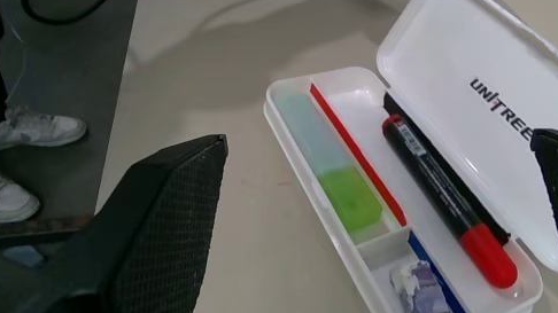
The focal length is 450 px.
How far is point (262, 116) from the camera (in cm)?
33.2
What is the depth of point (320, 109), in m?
0.326
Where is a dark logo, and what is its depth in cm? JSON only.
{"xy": [493, 99], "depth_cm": 27.2}
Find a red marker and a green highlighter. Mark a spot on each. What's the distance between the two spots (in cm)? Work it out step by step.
Red marker: at (474, 236), depth ≈ 24.6 cm
Green highlighter: at (353, 198), depth ≈ 26.5 cm
Offset across the image ≈ 6.8 cm
Depth offset = 26.5 − 24.6 = 1.9 cm
Straight-line distance = √(offset across the image² + depth offset²) = √(6.8² + 1.9²) = 7.1 cm
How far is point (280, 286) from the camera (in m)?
0.233
